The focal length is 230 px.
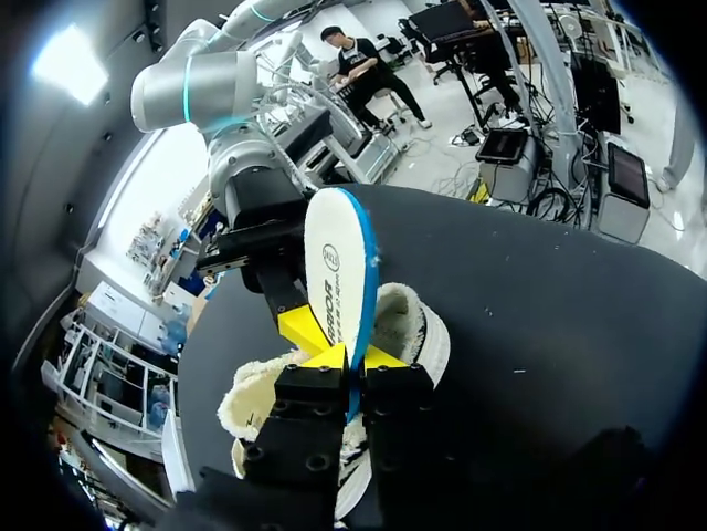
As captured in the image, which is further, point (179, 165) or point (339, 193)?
point (179, 165)

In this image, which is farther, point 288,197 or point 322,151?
point 322,151

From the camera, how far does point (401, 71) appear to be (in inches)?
144.48

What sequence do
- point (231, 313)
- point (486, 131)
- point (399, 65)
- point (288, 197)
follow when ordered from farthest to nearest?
point (399, 65), point (486, 131), point (231, 313), point (288, 197)

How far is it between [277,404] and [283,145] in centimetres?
139.7

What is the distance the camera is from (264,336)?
30.6 cm

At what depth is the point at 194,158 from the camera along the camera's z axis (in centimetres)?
314.0

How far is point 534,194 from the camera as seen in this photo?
0.768 m

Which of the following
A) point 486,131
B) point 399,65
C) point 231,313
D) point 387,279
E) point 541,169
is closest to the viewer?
point 387,279

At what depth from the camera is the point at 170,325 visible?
2.729 meters

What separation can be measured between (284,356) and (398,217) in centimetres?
19.9

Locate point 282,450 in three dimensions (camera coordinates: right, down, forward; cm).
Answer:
(-2.1, 5.4, 4.7)

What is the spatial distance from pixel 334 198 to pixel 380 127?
2.466 metres

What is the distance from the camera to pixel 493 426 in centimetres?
10.5

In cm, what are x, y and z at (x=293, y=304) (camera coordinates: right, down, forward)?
(-3.9, 2.7, 14.0)

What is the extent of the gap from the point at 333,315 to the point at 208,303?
0.615 metres

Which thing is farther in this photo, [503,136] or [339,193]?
[503,136]

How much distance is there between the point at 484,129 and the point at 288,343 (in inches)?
74.08

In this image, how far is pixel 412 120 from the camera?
216.9 centimetres

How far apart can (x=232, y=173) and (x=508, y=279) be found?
271mm

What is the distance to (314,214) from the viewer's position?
0.114m

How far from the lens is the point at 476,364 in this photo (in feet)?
0.454

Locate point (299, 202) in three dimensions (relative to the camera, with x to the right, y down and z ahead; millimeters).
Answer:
(-46, -47, 185)
